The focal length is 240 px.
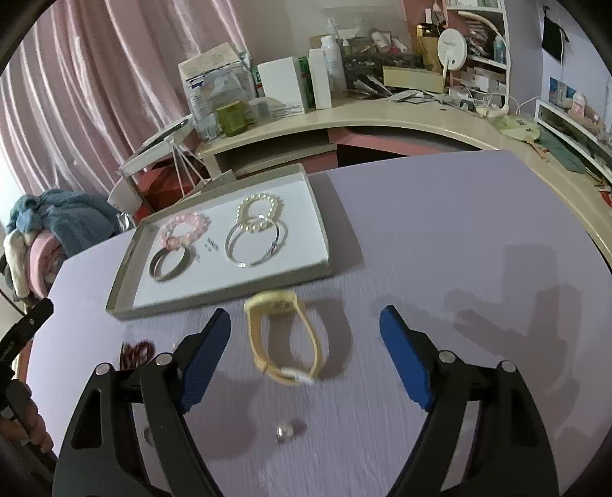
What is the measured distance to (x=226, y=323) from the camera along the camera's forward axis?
0.366 feet

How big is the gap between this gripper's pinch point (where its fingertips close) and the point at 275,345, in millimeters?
81

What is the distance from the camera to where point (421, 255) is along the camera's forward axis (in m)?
0.218

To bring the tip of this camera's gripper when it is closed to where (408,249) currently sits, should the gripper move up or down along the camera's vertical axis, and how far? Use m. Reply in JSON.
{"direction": "up", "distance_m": 0.035}

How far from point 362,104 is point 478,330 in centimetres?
68.7

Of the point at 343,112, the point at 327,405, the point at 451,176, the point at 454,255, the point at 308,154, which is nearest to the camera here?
the point at 327,405

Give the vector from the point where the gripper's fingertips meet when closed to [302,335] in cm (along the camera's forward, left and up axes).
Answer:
(6.2, 0.3, -3.7)

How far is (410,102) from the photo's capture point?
22.96 inches

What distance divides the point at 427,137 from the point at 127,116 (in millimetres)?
1135

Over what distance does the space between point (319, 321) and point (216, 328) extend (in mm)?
115

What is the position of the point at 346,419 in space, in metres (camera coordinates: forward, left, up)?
(0.138, -0.030, -0.125)

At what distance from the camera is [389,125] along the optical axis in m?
0.508

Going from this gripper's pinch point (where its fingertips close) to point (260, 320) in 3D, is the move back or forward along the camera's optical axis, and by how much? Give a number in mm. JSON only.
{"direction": "forward", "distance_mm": 63}

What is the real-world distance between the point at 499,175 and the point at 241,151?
0.700m

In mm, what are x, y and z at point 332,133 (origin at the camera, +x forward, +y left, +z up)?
(618, -77, 330)

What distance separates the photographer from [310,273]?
0.212 metres

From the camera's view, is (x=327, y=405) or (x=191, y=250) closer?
(x=327, y=405)

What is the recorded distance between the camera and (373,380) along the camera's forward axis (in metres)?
0.154

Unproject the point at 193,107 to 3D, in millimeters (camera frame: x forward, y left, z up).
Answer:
(518, 313, 394)

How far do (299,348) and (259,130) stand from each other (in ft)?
1.964

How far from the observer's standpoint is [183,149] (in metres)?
0.541

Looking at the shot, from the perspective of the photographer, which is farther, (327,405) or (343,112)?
(343,112)

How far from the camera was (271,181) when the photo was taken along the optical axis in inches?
13.42

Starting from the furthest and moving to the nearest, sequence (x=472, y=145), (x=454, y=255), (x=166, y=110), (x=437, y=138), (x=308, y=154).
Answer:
(x=166, y=110), (x=308, y=154), (x=437, y=138), (x=472, y=145), (x=454, y=255)

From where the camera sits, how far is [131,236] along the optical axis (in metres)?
0.374

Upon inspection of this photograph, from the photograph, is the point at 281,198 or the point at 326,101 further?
the point at 326,101

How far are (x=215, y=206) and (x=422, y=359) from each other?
34.9 centimetres
